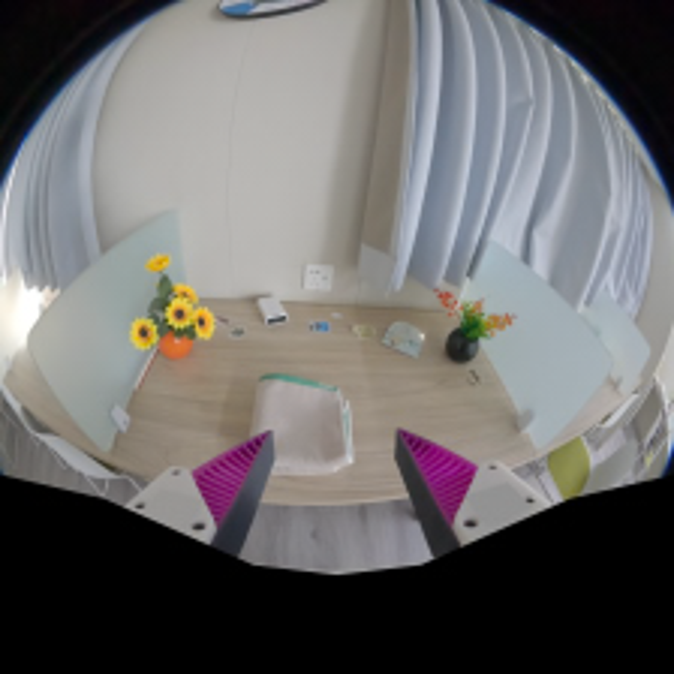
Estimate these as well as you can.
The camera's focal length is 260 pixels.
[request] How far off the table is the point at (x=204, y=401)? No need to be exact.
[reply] Roughly 0 centimeters.
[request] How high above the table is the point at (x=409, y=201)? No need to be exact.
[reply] Roughly 39 centimeters.
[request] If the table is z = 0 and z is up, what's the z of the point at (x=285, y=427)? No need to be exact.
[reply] Roughly 6 centimeters.
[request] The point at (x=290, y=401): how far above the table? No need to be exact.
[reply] Roughly 6 centimeters.
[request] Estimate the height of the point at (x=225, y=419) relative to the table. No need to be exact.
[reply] Roughly 0 centimeters.
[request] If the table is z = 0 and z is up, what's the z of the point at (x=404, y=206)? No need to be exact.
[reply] Roughly 38 centimeters.
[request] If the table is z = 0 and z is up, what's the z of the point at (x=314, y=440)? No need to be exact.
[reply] Roughly 6 centimeters.
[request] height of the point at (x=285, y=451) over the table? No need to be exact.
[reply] Roughly 6 centimeters.
